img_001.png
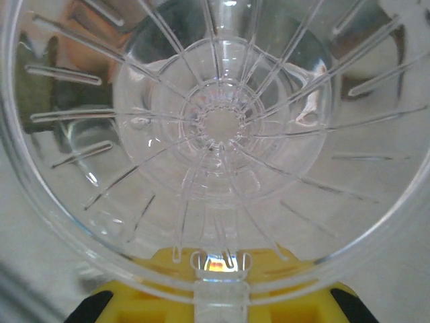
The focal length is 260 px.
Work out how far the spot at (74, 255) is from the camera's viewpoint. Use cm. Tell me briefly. It's roughly 27.0 cm from the lens.
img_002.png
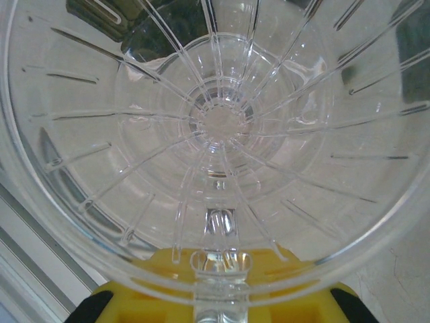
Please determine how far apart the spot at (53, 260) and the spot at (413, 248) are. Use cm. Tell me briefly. They're about 32.9 cm apart.
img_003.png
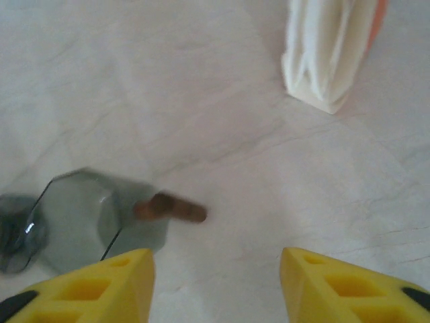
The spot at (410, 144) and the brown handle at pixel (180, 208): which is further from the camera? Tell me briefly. The spot at (410, 144) is the more distant one.
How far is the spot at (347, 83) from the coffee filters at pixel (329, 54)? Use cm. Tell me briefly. Around 3.6 cm.
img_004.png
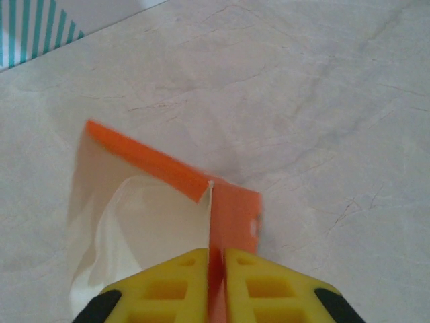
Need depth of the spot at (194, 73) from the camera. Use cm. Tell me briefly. Depth: 23.3 cm.
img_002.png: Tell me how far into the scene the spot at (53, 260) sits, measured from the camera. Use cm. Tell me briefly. Looks like 25.1 cm.
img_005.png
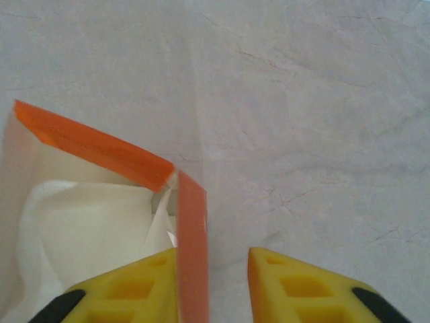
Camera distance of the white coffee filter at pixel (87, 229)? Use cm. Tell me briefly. I'd estimate 18.7 cm.
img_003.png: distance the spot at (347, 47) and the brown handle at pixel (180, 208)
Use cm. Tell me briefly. Somewhere around 19.1 cm.
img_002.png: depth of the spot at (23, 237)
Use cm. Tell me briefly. Depth: 25.4 cm.
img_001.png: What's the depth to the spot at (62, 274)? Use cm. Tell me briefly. About 26.7 cm.
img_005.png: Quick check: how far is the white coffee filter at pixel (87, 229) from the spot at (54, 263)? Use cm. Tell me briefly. approx 3.1 cm
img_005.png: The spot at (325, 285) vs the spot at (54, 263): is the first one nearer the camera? yes
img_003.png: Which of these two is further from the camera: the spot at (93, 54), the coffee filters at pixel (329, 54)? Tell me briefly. My answer is the spot at (93, 54).
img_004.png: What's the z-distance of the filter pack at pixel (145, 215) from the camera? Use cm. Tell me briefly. Close to 21.7 cm.
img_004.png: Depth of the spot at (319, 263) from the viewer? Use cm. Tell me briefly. I'd say 19.3 cm.
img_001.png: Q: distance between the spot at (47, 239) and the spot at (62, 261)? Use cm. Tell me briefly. Looks like 3.2 cm.
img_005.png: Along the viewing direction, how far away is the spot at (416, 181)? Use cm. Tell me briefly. 22.7 cm, roughly.
